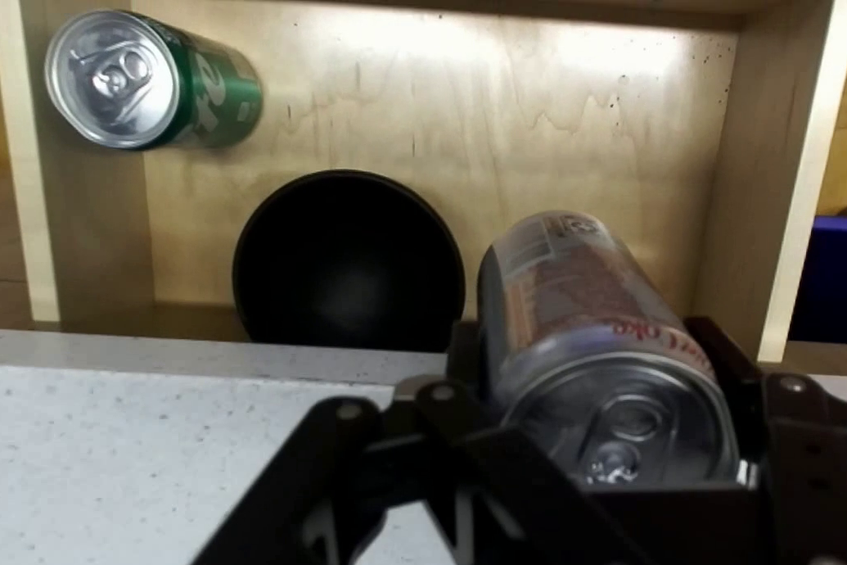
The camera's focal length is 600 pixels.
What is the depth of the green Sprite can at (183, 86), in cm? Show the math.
Actual size ≈ 10.1 cm
Edge pixels: (44, 72), (263, 95)
Size in the image = sqrt((263 - 44)^2 + (95 - 72)^2) = 220 px
Depth = focal length * actual size / size in the image = 600 * 10.1 / 220 = 27.5 cm
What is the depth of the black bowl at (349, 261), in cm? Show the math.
Actual size ≈ 11.8 cm
Edge pixels: (235, 252), (462, 265)
Size in the image = sqrt((462 - 235)^2 + (265 - 252)^2) = 227 px
Depth = focal length * actual size / size in the image = 600 * 11.8 / 227 = 31.2 cm
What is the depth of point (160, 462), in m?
0.235
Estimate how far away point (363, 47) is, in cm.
33.5
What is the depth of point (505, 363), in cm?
13.5
